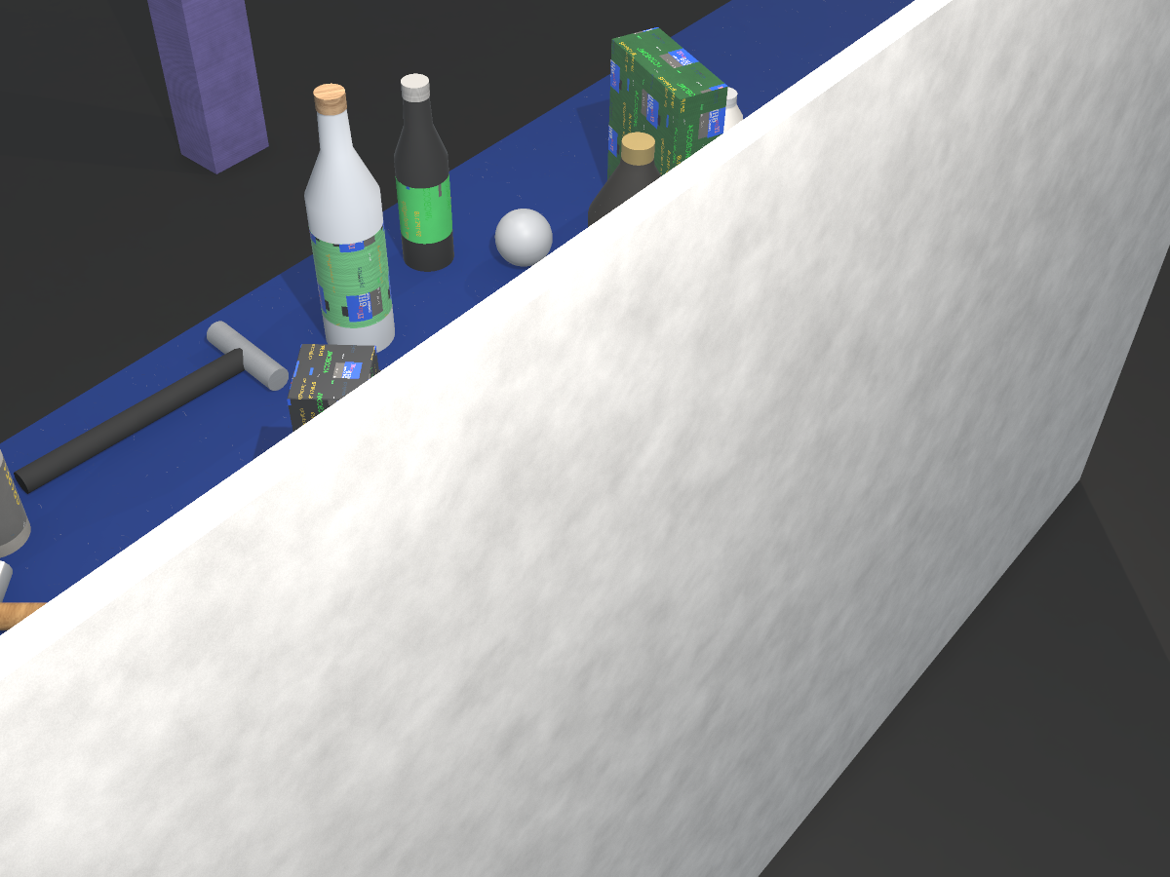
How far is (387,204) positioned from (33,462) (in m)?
1.734

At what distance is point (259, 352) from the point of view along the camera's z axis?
1.462 metres

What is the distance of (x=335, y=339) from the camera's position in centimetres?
148.9

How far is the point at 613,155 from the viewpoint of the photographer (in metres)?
1.665

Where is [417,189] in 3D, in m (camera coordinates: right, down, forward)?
(-0.185, -0.276, 1.526)

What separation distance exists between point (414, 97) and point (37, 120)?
82.39 inches

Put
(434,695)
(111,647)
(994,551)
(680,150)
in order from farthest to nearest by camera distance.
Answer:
(994,551) → (680,150) → (434,695) → (111,647)

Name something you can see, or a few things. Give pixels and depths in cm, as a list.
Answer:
- ball (524,237): 156.8 cm
- hammer (158,405): 140.6 cm

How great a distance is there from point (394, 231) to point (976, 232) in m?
0.701

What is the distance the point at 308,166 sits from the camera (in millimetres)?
3089

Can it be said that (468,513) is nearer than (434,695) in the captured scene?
Yes

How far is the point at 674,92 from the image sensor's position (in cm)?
148.8

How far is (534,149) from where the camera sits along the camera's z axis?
5.888 ft

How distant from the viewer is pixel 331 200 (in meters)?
1.362

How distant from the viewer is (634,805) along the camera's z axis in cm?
129.9

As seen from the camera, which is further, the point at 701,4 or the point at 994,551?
the point at 701,4

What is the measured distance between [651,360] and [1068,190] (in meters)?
0.791

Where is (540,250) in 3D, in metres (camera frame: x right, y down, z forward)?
(-0.051, -0.215, 1.581)
